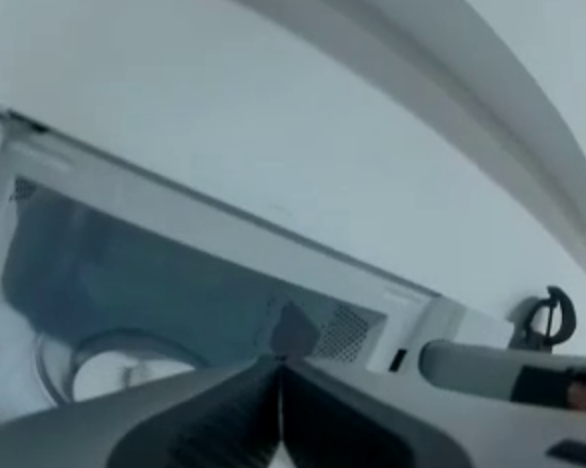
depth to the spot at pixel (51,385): 19.5 cm
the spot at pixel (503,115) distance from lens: 62.5 cm
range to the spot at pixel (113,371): 23.7 cm
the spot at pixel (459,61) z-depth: 52.4 cm
